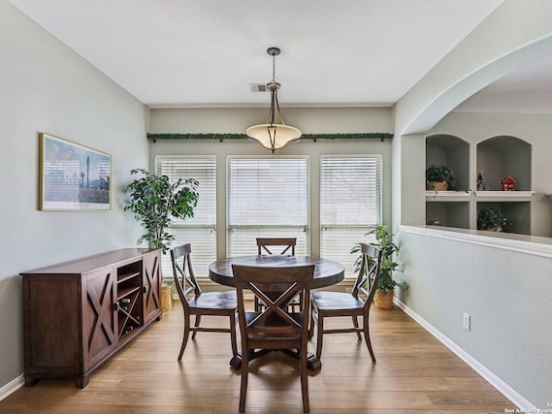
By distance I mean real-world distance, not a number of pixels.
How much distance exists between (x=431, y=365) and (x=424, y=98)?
8.56ft

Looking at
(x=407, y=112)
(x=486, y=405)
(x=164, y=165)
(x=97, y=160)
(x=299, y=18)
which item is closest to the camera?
(x=486, y=405)

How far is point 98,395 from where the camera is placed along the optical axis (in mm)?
2135

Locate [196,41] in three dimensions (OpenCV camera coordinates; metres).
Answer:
(-0.68, -1.42, 2.65)

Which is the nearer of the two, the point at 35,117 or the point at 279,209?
the point at 35,117

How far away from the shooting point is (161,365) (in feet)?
8.32

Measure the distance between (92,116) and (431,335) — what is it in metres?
4.05

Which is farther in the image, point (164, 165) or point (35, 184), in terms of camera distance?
point (164, 165)

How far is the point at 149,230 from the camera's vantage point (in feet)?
12.7

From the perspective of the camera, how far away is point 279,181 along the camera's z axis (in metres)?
4.41

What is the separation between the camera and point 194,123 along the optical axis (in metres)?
4.42

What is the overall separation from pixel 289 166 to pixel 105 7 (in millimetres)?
2751

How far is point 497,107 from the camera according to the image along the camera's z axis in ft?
13.3

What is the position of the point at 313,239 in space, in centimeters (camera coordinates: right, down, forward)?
(54, 47, 439)

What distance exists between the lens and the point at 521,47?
2004 millimetres

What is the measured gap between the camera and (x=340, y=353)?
2.70 m

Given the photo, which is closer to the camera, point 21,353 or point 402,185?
point 21,353

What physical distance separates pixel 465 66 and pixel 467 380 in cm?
249

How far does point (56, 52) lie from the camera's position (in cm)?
261

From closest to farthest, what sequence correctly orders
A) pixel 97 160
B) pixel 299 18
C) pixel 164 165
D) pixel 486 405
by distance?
pixel 486 405 → pixel 299 18 → pixel 97 160 → pixel 164 165

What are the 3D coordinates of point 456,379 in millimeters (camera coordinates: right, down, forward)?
(1343, 1285, 2286)

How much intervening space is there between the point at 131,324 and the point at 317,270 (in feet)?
6.38

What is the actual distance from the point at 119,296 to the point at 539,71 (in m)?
4.59
